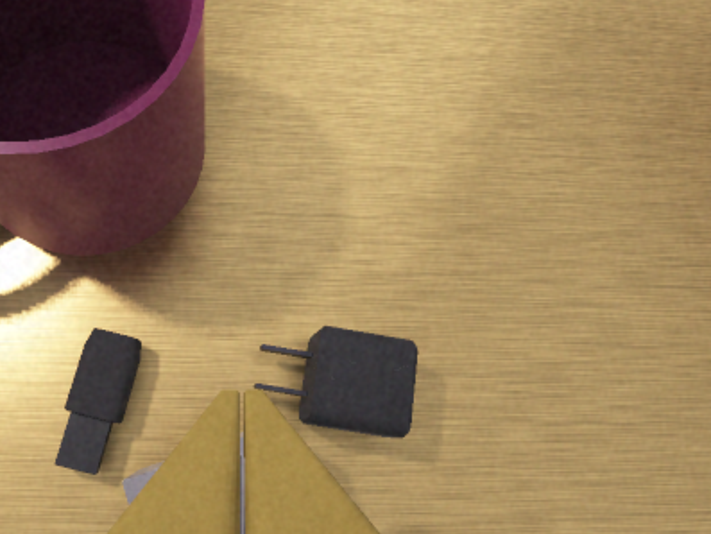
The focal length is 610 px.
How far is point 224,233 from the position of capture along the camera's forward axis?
0.717 ft

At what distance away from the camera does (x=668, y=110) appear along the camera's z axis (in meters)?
0.278

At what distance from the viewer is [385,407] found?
18.9cm

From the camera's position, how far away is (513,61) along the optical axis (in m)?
0.267

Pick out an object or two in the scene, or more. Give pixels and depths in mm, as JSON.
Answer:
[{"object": "plug", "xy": [97, 398], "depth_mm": 179}, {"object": "mug", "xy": [20, 51], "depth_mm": 207}]

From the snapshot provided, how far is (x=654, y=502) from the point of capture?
0.764 feet

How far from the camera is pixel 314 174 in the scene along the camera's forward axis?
0.233 m

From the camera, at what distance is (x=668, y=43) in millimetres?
288

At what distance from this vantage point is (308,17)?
0.250 metres
